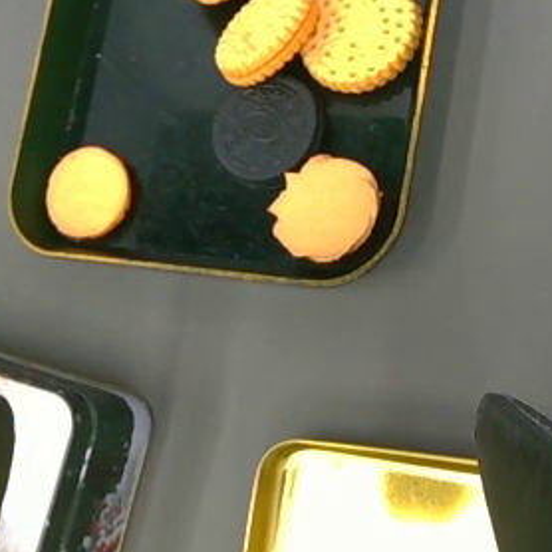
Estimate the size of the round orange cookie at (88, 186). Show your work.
True size ≈ 4.1 cm
Edges: (88, 147), (88, 237)
Apparent size = 237 - 147 = 90 px
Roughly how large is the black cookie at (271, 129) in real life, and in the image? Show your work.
True size ≈ 4.5 cm
Edges: (216, 148), (319, 113)
Apparent size = √((319 - 216)² + (148 - 113)²) = 109 px
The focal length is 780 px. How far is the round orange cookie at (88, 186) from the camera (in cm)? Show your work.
Depth = focal length · true size / apparent size = 780 · 4.1 / 90 = 35.5 cm
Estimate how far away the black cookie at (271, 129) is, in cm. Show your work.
Depth = focal length · true size / apparent size = 780 · 4.5 / 109 = 32.2 cm
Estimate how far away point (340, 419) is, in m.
0.297
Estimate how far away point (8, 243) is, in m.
0.375
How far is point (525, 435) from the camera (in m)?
0.124
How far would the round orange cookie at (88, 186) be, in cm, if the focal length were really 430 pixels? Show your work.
Depth = focal length · true size / apparent size = 430 · 4.1 / 90 = 19.6 cm
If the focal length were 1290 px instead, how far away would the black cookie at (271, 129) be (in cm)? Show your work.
Depth = focal length · true size / apparent size = 1290 · 4.5 / 109 = 53.3 cm
